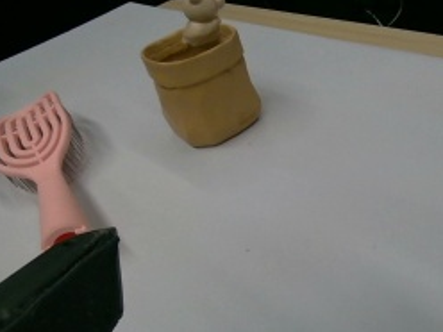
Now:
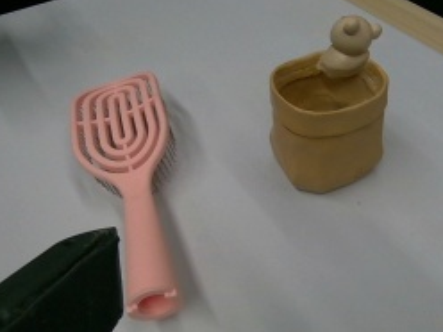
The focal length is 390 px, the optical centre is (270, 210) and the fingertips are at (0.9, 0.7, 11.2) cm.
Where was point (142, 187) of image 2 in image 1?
[52, 171]
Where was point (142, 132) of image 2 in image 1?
[47, 132]
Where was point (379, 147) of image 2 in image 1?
[252, 93]
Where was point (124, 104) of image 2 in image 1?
[30, 118]
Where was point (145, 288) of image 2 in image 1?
[54, 228]
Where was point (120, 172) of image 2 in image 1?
[31, 165]
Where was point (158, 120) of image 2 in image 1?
[60, 119]
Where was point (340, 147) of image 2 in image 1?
[212, 92]
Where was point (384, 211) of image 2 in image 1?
[276, 146]
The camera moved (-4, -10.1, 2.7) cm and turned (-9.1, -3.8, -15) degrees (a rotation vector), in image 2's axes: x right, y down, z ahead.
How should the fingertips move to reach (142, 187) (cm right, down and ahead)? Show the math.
Match in image 1: (52, 171)
Lens distortion: small
Corrected for the turn = (52, 171) rotated by (9.1, 3.8, 15) degrees = (102, 57)
Shift in y = 57 - 187 = -130 px
Pixels from centre = 57 - 210 = -153 px
Depth = (focal length · move down - pixels from centre · move ahead) / shift = (390 · (-10.1) - (-153) · 2.7) / (-130) = (-3939 - (-413.1)) / (-130) = -3525.9 / (-130) = 27.1 cm
Right of the camera = (x - centre x) · depth / focal length = (142 - 270) · 27.1 / 390 = -8.9 cm
Down from the camera = (y - centre y) · depth / focal length = (187 - 210) · 27.1 / 390 = -1.6 cm
From the fingertips = (right, down, depth) - fingertips = (-8.9, -1.6, 27.1) - (0.9, 0.7, 11.2) = (-9.8, -2.3, 15.9) cm
Would the fingertips close on that exact spot? no
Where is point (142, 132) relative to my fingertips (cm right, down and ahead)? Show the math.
Match in image 1: (47, 132)
Lens distortion: small
Corrected for the turn = (47, 132) rotated by (9.1, 3.8, 15) degrees = (105, 15)
Shift in y = 15 - 132 = -117 px
Pixels from centre = 15 - 210 = -195 px
Depth = (focal length · move down - pixels from centre · move ahead) / shift = (390 · (-10.1) - (-195) · 2.7) / (-117) = (-3939 - (-526.5)) / (-117) = -3412.5 / (-117) = 29.2 cm
Right of the camera ≈ -9.7 cm
Down from the camera ≈ -5.8 cm
From the fingertips = (right, down, depth) - fingertips = (-9.7, -5.8, 29.2) - (0.9, 0.7, 11.2) = (-10.6, -6.5, 18.0) cm
Would the fingertips close on that exact spot? no
